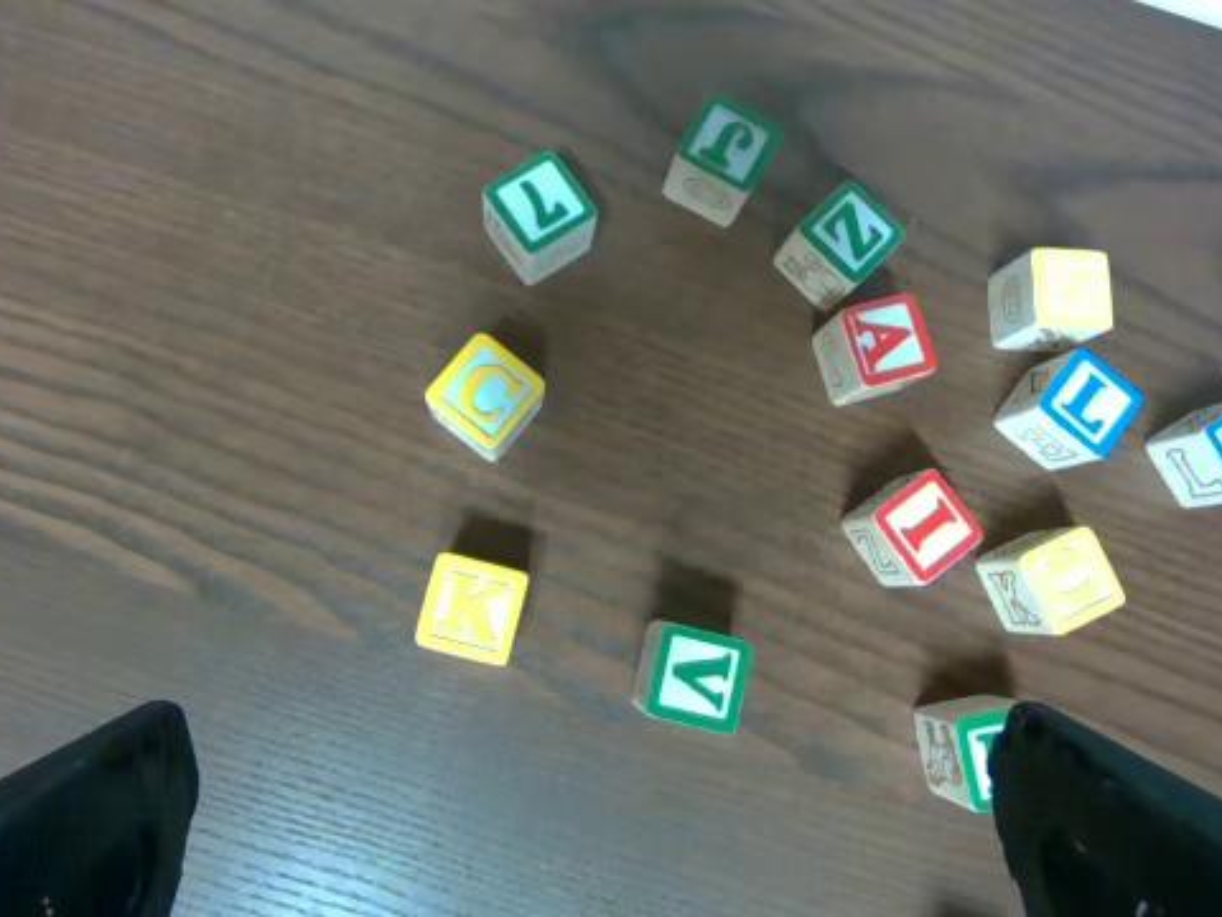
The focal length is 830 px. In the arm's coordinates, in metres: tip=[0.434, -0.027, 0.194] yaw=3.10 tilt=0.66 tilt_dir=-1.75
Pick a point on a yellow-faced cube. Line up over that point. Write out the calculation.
Yellow-faced cube: at (474, 589)
Where the gripper would land: (520, 663)
Offset right in the picture ≈ -0.016 m
Offset up in the picture ≈ 0.023 m
Picture right, in the arm's axes = (cos(yaw), sin(yaw)) = (cos(3.10), sin(3.10)) = (-0.999, 0.042)
Picture up, in the arm's axes = (-sin(yaw), cos(yaw)) = (-0.042, -0.999)
Move = offset right * picture right + offset up * picture up = -0.016 * (-0.999, 0.042) + 0.023 * (-0.042, -0.999) = (0.015, -0.024) m
Target = tip + move = (0.434, -0.027) + (0.015, -0.024) = (0.449, -0.051) m
Distance to move = sqrt(0.015^2 + (-0.024)^2) = 0.028 m
Already lined up (within 0.02 m)? 0.028 >= 0.02, so no
